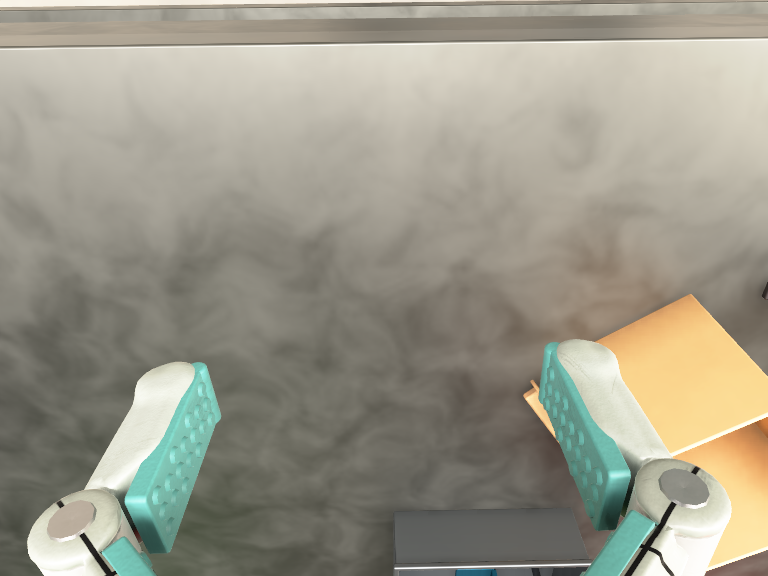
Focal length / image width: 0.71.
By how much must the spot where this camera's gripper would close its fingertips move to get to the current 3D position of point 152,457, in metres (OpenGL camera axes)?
(-0.038, -0.010, 0.025)

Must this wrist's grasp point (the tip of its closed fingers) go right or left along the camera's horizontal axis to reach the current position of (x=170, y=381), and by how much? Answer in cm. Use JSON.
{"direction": "left", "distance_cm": 4.0}

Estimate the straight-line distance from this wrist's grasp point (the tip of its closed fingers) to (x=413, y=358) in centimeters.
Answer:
33.3

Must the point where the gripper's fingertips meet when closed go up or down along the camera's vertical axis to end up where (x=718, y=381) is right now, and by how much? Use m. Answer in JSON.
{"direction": "down", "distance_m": 0.041}

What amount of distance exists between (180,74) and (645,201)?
0.314 metres

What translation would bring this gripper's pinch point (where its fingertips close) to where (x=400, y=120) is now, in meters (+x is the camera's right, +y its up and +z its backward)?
(0.012, 0.125, -0.228)

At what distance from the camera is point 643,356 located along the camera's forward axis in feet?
1.320

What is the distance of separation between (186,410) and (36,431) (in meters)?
0.479

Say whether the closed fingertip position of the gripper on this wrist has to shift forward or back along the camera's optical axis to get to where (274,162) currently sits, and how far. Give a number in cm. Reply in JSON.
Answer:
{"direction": "forward", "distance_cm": 24.1}

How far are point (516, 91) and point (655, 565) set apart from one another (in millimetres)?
312

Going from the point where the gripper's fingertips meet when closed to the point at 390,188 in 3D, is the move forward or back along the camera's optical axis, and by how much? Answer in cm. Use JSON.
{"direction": "forward", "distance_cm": 25.2}

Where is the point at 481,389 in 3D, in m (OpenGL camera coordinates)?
(0.083, -0.087, -0.468)

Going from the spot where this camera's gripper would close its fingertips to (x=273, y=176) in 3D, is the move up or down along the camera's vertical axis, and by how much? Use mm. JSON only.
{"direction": "up", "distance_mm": 93}

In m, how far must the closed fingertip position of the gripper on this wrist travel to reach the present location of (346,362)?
0.335

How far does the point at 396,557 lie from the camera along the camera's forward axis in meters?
0.510

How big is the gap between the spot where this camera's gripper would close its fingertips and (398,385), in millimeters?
351

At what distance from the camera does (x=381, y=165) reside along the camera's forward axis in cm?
36.2

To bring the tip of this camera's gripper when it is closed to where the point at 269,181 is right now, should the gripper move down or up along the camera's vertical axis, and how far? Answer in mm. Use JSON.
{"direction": "up", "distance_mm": 90}

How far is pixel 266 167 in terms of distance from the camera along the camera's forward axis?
361 millimetres

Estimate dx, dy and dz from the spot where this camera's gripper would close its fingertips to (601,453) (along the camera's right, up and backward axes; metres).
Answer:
(0.037, -0.008, 0.030)
